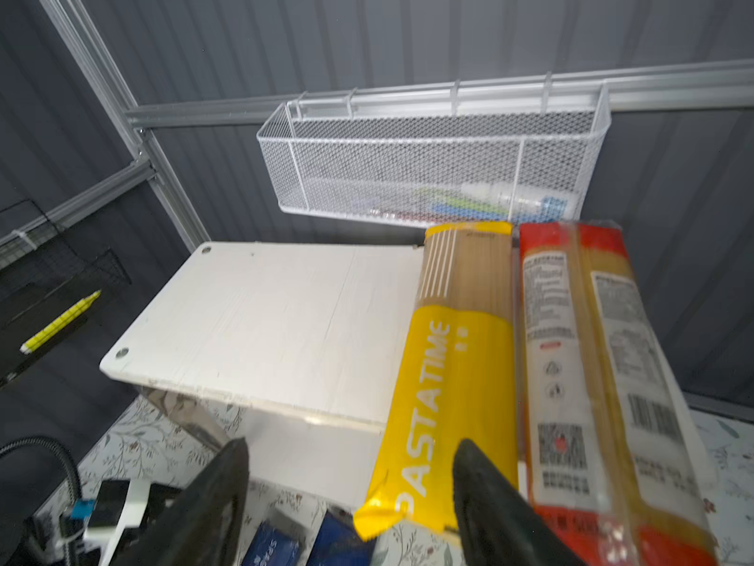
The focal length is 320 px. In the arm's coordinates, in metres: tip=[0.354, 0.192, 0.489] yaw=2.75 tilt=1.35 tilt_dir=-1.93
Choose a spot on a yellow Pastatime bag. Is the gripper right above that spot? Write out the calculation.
Yellow Pastatime bag: pixel (458, 314)
Spot straight below the gripper: (385, 554)
Offset right in the picture ≈ 0.075 m
Offset up in the picture ≈ 0.139 m
Picture right, in the arm's axes = (cos(yaw), sin(yaw)) = (cos(2.75), sin(2.75)) = (-0.924, 0.382)
Picture up, in the arm's axes = (-sin(yaw), cos(yaw)) = (-0.382, -0.924)
Move = offset right × picture right + offset up × picture up = 0.075 × (-0.924, 0.382) + 0.139 × (-0.382, -0.924) = (-0.122, -0.100) m
Target = tip + move = (0.354, 0.192) + (-0.122, -0.100) = (0.232, 0.092) m
Distance to move = √((-0.122)² + (-0.100)²) = 0.158 m
Lined up (within 0.02 m)? 0.158 ≥ 0.02, so no
